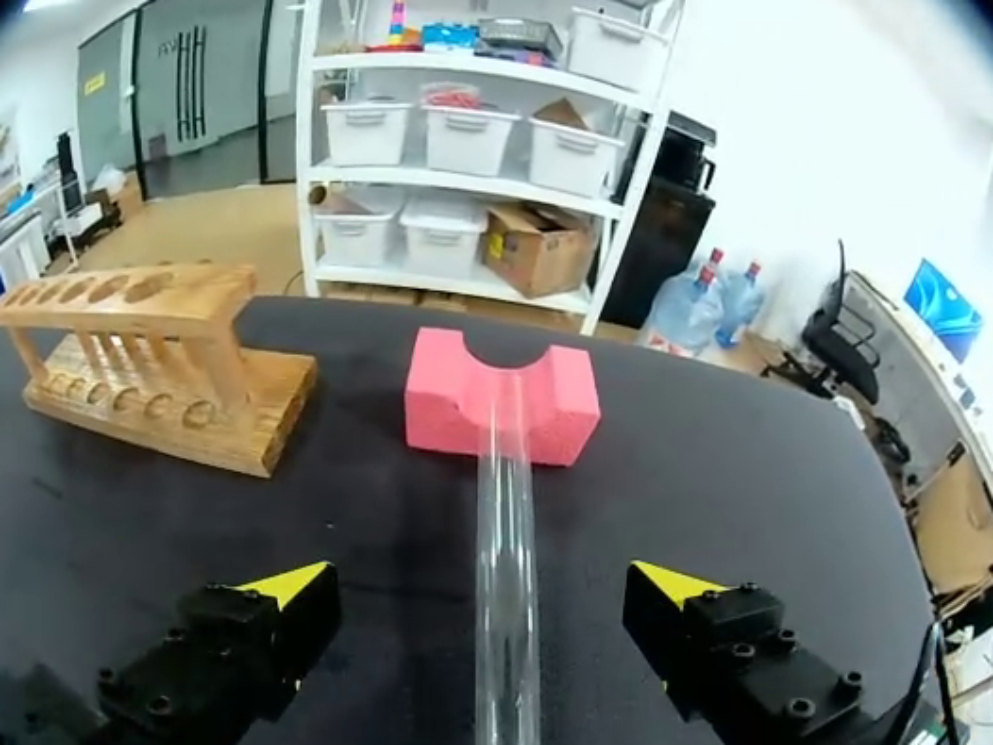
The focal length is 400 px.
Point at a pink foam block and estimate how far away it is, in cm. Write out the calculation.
Location: (452, 395)
Edge pixels: (408, 385), (599, 413)
Size in pixels = sqrt((599 - 408)**2 + (413 - 385)**2) = 193 px
True size ~ 7.9 cm
Distance from the camera = focal length * true size / size in pixels = 400 * 7.9 / 193 = 16.4 cm
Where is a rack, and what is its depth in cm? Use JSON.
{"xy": [637, 115], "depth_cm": 120.5}
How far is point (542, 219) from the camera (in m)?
1.31
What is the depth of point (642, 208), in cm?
128.2
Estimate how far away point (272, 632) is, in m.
0.06
